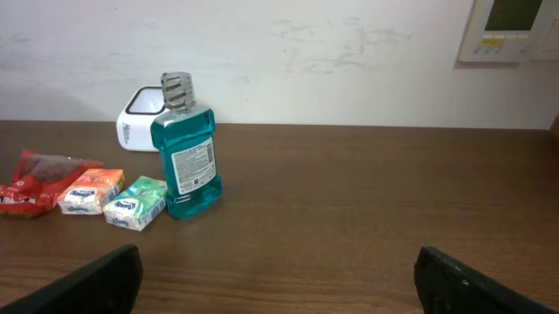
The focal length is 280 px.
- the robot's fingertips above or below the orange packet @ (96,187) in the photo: below
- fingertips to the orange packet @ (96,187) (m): 0.365
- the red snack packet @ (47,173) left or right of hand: left
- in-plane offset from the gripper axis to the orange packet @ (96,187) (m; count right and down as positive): [-0.240, 0.122]
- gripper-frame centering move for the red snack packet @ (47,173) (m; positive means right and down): [-0.321, 0.113]
